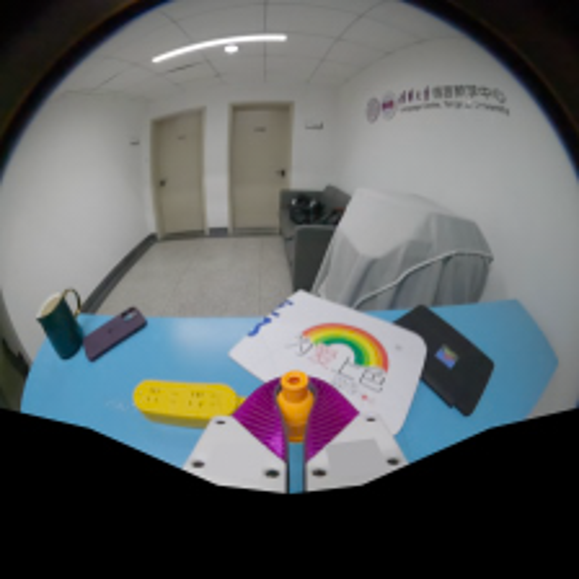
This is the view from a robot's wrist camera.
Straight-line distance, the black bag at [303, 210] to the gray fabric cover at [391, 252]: two hundred one centimetres.
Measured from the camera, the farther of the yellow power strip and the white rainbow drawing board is the white rainbow drawing board.
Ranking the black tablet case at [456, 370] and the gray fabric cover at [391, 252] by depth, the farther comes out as the gray fabric cover.
